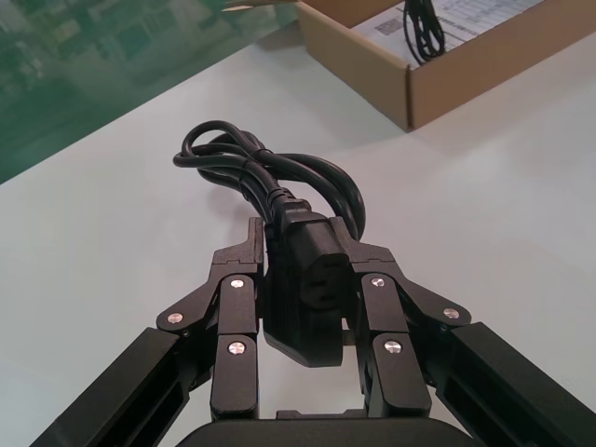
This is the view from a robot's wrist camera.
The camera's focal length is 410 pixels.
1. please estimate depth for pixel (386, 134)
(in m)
~0.307 m
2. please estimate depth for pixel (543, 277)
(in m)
~0.213 m
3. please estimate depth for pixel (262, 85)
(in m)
~0.393 m
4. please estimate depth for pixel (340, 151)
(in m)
~0.307 m
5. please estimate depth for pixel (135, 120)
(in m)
~0.419 m
